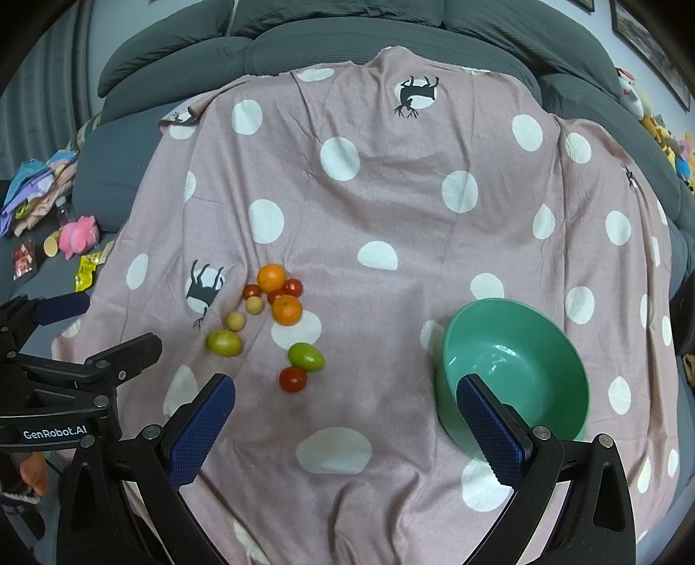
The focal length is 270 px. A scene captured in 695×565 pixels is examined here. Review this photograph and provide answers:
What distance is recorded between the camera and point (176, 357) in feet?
0.99

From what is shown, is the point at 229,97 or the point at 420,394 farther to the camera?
the point at 229,97

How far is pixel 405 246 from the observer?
17.45 inches

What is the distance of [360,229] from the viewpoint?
0.44 meters

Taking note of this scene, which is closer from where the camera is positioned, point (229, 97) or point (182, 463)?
point (182, 463)

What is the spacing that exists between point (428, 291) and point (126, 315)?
1.645ft

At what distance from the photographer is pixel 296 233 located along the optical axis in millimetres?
419

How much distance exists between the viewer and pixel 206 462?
7.90 inches

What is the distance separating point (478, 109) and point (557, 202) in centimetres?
24.1

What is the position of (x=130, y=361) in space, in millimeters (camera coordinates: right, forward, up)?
(-107, 99, -32)

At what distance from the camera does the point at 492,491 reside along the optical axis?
0.20 m

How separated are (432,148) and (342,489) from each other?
45.2cm

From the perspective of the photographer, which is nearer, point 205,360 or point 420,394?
point 420,394

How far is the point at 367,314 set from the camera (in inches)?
14.70

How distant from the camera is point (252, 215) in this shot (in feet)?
1.29

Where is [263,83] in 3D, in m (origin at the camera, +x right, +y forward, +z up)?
(-0.151, 0.358, 0.394)

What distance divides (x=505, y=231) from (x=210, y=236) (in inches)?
19.99

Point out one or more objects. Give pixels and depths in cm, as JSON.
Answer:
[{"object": "red tomato", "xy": [293, 379], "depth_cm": 27.9}, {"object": "cloth", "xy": [391, 195], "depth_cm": 39.7}]
